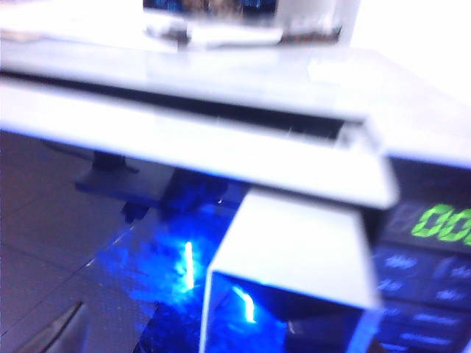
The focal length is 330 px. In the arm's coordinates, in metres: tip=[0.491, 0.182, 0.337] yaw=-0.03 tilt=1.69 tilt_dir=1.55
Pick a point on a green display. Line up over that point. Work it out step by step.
Green display: pixel (444, 216)
Going straight down, the gripper lands at: (208, 305)
Gap right in the image ≈ 0.093 m
Gap up in the image ≈ 0.051 m
Image right, in the arm's axes = (cos(yaw), sin(yaw)) = (cos(-0.03), sin(-0.03)) = (1.000, -0.030)
Image up, in the arm's axes = (-sin(yaw), cos(yaw)) = (0.030, 1.000)
Move = gap right * image right + gap up * image up = 0.093 * (1.000, -0.030) + 0.051 * (0.030, 1.000) = (0.095, 0.048) m
Goal = tip + move = (0.491, 0.182) + (0.095, 0.048) = (0.586, 0.230) m
Distance to move = sqrt(0.095^2 + 0.048^2) = 0.106 m
Lined up before the move (within 0.02 m)? 0.106 >= 0.02, so no
